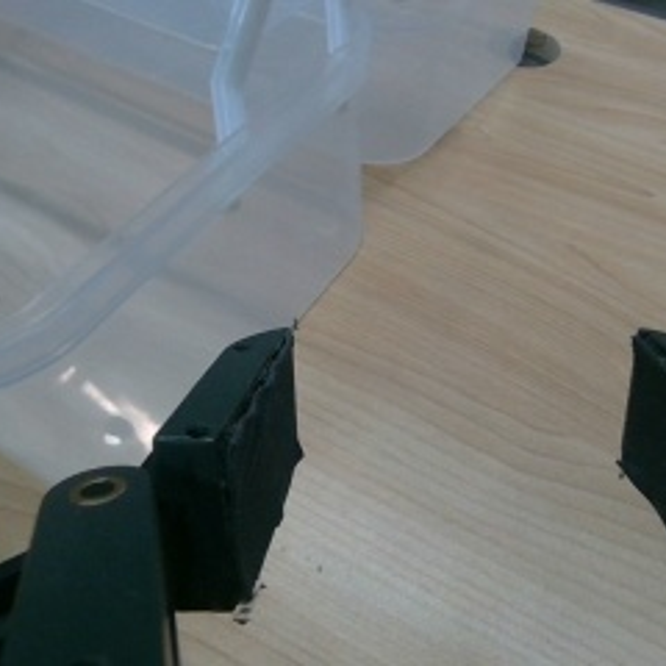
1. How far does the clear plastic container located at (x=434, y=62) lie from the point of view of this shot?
approximately 30.2 centimetres
